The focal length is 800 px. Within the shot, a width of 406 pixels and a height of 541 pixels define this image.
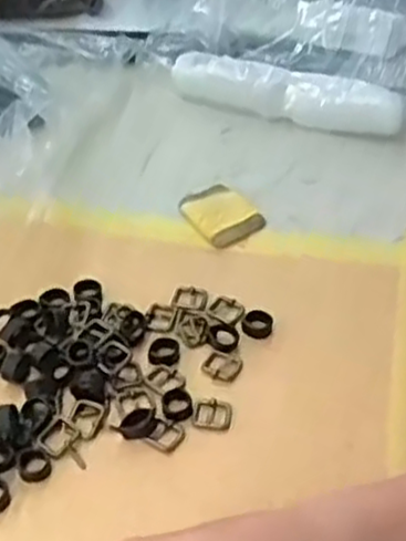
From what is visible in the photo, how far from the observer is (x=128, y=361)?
49.1 cm

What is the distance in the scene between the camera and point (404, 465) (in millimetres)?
447

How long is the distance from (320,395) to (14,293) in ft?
0.695

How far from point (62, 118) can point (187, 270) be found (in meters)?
0.171

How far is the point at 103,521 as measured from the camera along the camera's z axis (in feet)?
1.354

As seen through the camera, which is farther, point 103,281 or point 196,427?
point 103,281

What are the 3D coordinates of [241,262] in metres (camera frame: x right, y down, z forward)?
(0.027, -0.005, 0.555)

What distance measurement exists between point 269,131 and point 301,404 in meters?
0.297

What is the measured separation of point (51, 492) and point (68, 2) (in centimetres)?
55.9

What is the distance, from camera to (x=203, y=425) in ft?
1.494

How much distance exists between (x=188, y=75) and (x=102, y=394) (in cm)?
33.4

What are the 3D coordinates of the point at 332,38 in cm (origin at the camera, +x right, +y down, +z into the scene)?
(11.7, -20.8, 73.3)

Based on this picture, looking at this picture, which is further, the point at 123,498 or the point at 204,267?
the point at 204,267

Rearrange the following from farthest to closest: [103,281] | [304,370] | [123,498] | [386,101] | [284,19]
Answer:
[284,19] → [386,101] → [103,281] → [304,370] → [123,498]

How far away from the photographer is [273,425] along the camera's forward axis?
0.462 meters

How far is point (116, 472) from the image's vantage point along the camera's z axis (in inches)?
17.07

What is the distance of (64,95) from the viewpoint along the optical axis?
0.687 meters

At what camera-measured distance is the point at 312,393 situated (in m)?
0.481

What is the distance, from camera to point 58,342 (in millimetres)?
504

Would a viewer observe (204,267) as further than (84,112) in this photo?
No

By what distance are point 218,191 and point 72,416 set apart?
225 mm

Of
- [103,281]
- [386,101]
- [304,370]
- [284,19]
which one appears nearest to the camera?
[304,370]

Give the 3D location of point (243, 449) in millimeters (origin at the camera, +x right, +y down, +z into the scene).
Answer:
(23, 103, 449)
